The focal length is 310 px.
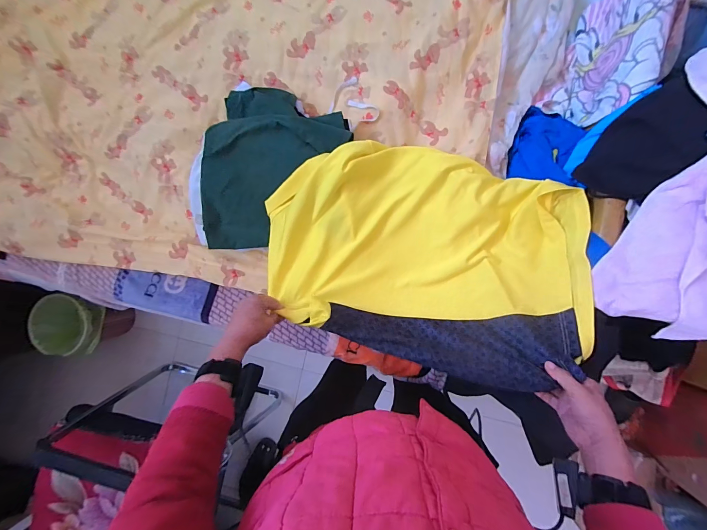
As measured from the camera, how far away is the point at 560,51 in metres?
0.714

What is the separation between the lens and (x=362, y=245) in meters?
0.689

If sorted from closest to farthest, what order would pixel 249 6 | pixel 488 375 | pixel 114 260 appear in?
pixel 488 375
pixel 249 6
pixel 114 260

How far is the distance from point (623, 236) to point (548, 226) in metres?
0.123

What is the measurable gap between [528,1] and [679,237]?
62.0cm

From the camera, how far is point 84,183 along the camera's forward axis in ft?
2.825

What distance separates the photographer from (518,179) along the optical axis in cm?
65.3

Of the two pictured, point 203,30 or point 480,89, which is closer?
point 480,89

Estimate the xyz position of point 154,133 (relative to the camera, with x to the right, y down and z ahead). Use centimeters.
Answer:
(-50.6, -33.5, 80.0)

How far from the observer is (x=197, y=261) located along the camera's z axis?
2.740 ft

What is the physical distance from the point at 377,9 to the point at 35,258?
1.114 metres

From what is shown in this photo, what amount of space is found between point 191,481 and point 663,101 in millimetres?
874

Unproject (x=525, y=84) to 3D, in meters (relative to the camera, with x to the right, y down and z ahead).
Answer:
(0.401, -0.420, 0.719)

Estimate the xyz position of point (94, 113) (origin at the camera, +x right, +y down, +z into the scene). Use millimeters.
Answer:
(-683, -400, 828)

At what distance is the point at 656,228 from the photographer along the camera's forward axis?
53.6 cm

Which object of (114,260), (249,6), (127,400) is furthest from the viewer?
(127,400)

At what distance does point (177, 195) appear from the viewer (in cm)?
82.0

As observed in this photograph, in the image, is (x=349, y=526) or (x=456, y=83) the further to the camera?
(x=456, y=83)

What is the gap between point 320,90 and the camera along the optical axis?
0.777m

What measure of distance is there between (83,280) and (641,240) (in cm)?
130.4

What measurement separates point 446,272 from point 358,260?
191 millimetres

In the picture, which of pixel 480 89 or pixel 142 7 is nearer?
pixel 480 89

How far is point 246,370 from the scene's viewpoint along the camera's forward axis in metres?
0.490
